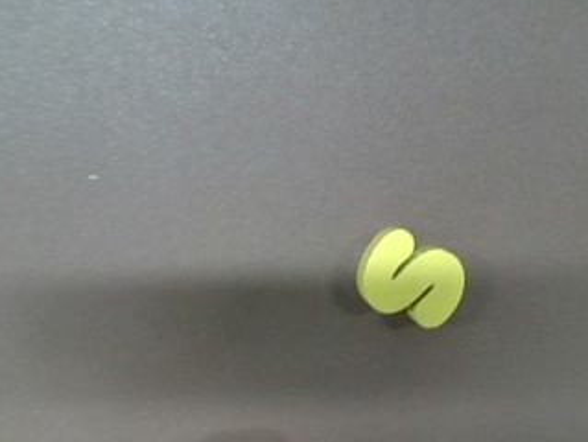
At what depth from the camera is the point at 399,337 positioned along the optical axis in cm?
17.8

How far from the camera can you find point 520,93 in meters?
0.175

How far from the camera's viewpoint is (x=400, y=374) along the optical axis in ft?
0.586

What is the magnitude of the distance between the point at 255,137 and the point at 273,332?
0.156 ft

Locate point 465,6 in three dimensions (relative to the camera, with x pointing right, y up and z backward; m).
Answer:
(0.040, 0.050, -0.172)

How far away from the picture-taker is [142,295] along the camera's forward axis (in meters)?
0.171

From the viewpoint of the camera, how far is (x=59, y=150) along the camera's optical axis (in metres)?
0.166

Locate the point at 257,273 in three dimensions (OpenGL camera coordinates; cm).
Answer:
(-0.9, -1.3, -17.3)

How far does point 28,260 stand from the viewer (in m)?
0.168

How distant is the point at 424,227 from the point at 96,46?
88 millimetres

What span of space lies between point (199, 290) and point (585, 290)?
9.6 centimetres

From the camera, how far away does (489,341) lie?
180 mm

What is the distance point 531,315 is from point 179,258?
89 millimetres

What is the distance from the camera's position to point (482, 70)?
0.174 meters

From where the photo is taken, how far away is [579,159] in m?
0.178

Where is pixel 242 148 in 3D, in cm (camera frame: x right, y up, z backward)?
(-1.2, 1.7, -17.0)

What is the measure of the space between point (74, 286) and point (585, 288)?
126mm

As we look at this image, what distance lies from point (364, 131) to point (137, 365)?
79mm
